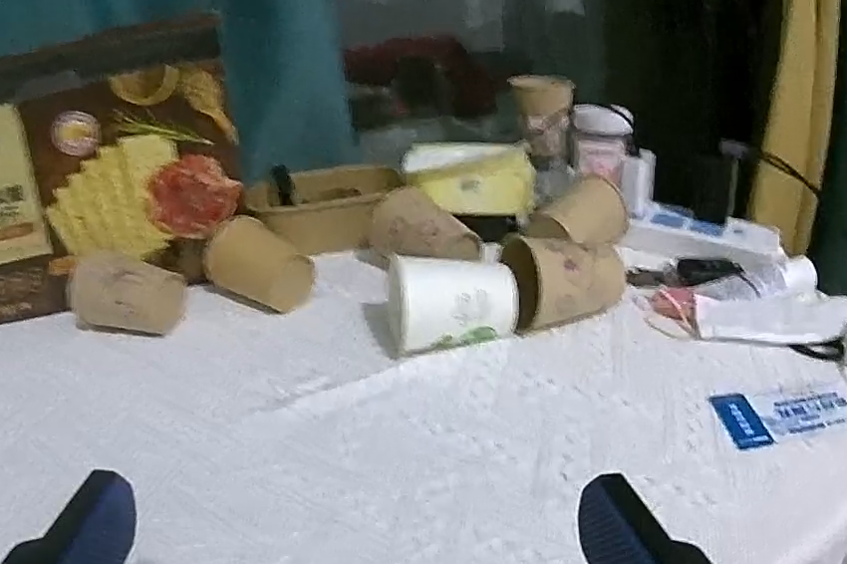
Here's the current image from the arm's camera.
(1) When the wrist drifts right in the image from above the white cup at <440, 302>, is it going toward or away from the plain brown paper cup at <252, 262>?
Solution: away from
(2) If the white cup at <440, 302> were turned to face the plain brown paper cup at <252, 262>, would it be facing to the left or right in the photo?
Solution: left
